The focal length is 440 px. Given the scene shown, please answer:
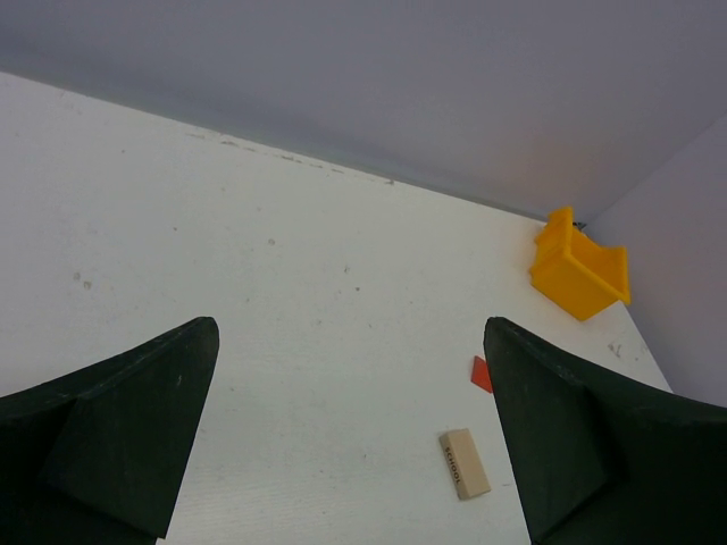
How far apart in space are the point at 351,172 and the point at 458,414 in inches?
13.89

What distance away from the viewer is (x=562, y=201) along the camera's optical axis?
823 millimetres

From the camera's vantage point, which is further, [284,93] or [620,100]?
[620,100]

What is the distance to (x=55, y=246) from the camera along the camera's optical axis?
1.216ft

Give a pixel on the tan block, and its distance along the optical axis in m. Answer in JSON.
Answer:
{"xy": [465, 461], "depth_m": 0.418}

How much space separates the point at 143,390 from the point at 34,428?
0.109 feet

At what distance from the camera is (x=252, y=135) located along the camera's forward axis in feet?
1.924

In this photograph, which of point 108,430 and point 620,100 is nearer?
point 108,430

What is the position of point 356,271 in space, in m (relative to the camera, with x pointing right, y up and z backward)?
(-0.017, 0.005, -0.515)

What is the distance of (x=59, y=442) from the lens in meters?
0.075

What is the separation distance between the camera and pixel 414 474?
40.2 centimetres

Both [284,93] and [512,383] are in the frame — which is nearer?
[512,383]

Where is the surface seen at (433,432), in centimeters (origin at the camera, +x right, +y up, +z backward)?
(6.2, -15.4, -43.7)

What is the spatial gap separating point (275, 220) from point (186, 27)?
23.2 cm

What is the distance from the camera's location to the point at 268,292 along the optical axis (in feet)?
1.457

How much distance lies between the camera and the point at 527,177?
0.757 m

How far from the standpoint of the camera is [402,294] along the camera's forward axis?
52.8 centimetres

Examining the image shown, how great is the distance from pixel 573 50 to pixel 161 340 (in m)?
0.644
